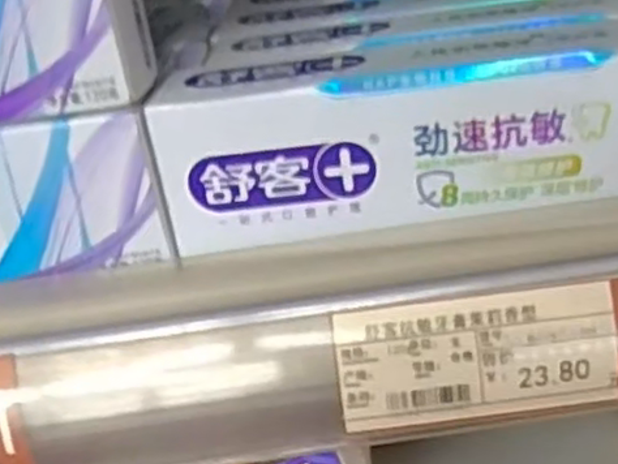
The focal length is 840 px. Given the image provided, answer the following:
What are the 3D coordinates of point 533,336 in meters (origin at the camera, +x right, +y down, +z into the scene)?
(0.066, 0.031, 0.241)

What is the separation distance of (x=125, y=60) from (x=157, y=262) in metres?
0.063

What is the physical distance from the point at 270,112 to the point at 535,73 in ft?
0.251

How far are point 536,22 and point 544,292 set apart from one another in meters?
0.089

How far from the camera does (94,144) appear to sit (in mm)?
250

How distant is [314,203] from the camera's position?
0.258 metres

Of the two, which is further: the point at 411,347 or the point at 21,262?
the point at 21,262

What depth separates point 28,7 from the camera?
236mm

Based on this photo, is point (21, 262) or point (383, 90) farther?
point (21, 262)

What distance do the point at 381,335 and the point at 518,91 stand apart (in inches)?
3.17

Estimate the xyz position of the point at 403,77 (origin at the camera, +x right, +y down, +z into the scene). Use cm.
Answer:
(2.7, -4.4, 24.1)

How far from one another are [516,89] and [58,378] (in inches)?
6.20

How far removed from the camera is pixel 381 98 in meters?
0.242

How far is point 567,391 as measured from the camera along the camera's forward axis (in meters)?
0.243

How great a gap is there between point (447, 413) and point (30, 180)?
0.141 meters

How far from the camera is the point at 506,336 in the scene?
0.795 ft

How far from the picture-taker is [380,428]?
247 mm

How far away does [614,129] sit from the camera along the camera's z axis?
0.242m

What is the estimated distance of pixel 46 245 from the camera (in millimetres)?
265

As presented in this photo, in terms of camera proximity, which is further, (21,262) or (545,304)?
(21,262)

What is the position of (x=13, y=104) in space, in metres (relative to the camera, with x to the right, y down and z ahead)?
(-0.084, -0.036, 0.248)
